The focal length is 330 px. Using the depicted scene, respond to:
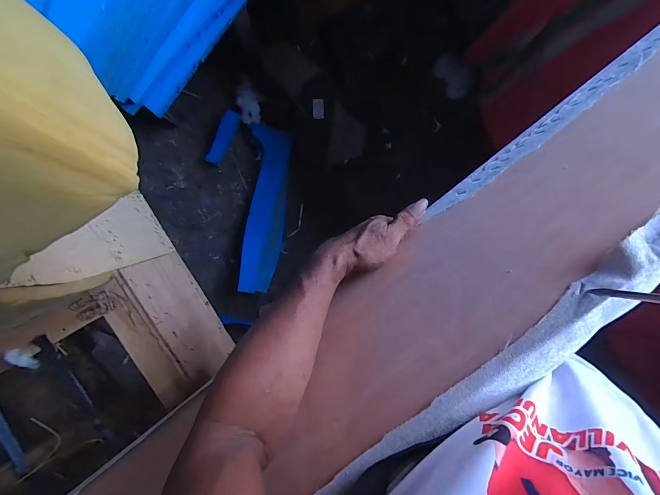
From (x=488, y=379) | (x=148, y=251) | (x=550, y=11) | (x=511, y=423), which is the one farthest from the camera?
(x=550, y=11)

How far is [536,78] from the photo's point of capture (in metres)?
0.91

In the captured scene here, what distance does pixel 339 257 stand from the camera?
36.9 centimetres

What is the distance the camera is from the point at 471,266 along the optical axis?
0.34 metres

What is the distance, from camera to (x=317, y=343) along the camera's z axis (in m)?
0.36

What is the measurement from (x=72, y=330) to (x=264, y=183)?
714 mm

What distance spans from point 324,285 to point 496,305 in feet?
0.56

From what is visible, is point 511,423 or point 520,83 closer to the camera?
point 511,423

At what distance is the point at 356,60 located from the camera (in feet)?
3.56

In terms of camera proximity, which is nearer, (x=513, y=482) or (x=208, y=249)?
(x=513, y=482)

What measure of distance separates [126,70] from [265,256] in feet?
2.08

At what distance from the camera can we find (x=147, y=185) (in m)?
1.08

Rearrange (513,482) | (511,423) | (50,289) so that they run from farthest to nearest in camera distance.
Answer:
(50,289) → (511,423) → (513,482)

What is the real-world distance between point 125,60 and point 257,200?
544mm

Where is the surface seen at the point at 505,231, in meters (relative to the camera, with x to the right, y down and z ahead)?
(0.179, -0.017, 0.338)

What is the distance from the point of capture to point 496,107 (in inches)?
39.80

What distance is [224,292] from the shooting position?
1.13 m

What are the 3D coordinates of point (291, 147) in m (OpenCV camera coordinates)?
(-0.131, -0.338, 1.115)

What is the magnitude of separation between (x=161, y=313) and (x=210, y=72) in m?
0.87

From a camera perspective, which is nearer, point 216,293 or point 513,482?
point 513,482

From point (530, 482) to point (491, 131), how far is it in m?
1.08

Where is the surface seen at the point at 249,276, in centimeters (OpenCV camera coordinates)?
(-26.8, 9.5, 109.6)

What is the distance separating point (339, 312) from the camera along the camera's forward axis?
0.38 m
